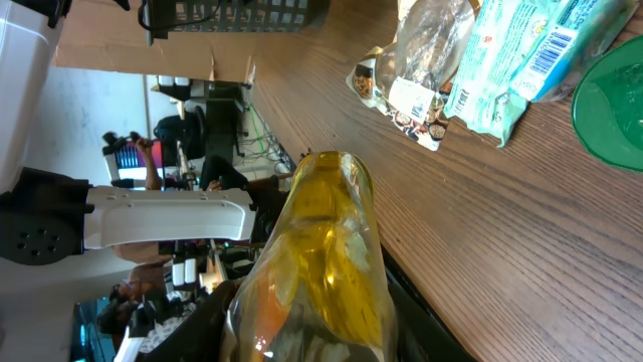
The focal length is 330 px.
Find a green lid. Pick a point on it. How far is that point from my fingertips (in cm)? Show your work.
Where the fingertips would meet: at (317, 299), depth ≈ 9.5 cm
Green lid: at (614, 101), depth ≈ 16.0 cm
Ahead = object depth - fingertip depth = 16.0 - 9.5 = 6.5 cm
Right of the fingertips ≈ 14.7 cm
Down from the fingertips ≈ -7.4 cm
Straight-line distance = √(ahead² + right² + down²) = √(6.5² + 14.7² + (-7.4)²) = 17.7 cm
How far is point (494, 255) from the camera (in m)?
0.31
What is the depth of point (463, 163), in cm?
33.6
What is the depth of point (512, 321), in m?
0.30
